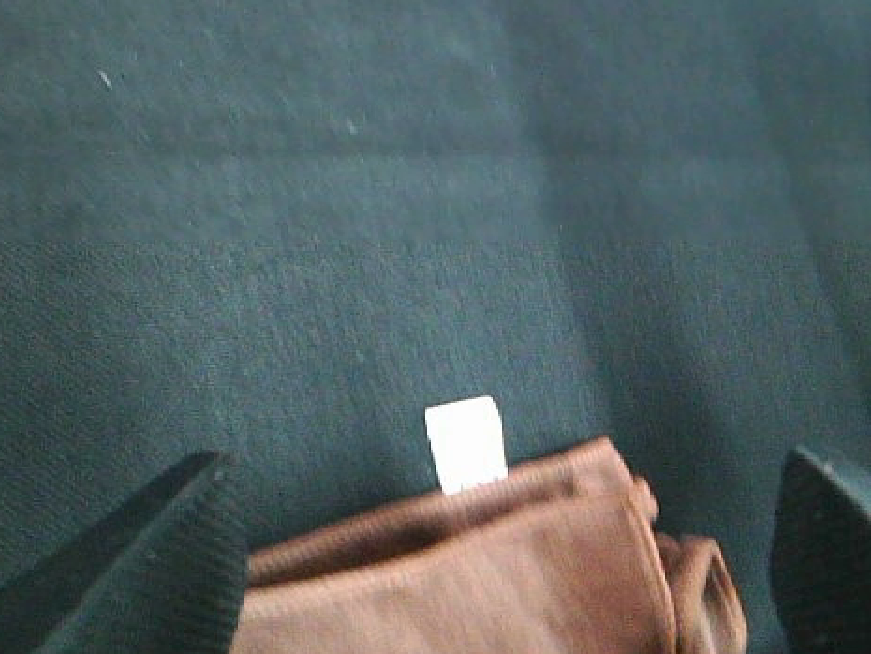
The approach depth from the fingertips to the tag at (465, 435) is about 17.8 centimeters.
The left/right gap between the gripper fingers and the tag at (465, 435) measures 1.3 centimeters left.
